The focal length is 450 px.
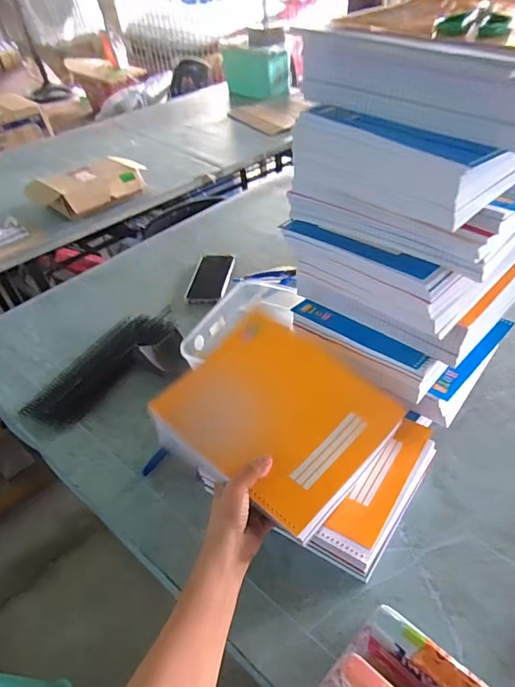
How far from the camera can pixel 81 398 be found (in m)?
0.793

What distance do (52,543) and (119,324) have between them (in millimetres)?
1089

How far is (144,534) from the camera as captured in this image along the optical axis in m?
0.630

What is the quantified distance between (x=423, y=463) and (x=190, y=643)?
36.2 centimetres

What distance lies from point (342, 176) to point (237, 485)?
0.344m

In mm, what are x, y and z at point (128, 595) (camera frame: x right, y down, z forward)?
(-346, 674, 1160)

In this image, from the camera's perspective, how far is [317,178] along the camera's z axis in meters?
0.523

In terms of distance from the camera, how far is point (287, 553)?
525 millimetres

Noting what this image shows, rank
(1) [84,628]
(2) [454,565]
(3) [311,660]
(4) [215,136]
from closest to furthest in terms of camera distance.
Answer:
1. (3) [311,660]
2. (2) [454,565]
3. (1) [84,628]
4. (4) [215,136]

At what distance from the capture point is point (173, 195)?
184.5 centimetres

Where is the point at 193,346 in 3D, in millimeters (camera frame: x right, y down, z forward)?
(-106, 10, 799)

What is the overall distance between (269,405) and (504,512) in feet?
1.126

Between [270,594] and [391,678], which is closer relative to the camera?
[391,678]

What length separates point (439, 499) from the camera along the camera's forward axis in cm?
56.1

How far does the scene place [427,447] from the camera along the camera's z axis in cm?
57.6

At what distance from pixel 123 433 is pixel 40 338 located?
0.315 meters

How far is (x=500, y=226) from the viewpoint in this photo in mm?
432

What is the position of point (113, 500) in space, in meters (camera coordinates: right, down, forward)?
(-0.210, 0.232, 0.659)

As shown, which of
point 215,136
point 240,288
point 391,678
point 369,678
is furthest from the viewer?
point 215,136

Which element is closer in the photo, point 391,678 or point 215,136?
point 391,678

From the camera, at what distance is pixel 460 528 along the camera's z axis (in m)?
0.529

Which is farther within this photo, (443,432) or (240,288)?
(240,288)

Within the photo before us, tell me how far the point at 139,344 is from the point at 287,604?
550 millimetres
